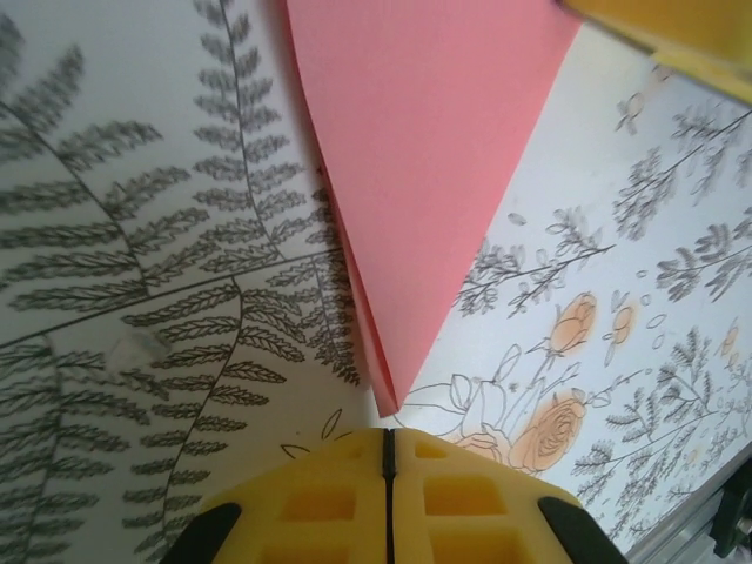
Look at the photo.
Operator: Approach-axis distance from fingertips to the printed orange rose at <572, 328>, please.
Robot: 41 millimeters.
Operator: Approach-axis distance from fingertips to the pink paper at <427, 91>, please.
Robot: 15 millimeters.
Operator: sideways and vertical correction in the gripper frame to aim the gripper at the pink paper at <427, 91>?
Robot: 6 millimeters to the right / 67 millimeters up.
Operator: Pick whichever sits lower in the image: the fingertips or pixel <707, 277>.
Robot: The fingertips.
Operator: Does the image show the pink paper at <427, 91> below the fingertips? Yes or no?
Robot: No.
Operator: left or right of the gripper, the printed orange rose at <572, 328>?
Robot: Right.
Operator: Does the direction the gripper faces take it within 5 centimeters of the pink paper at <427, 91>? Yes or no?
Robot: No.
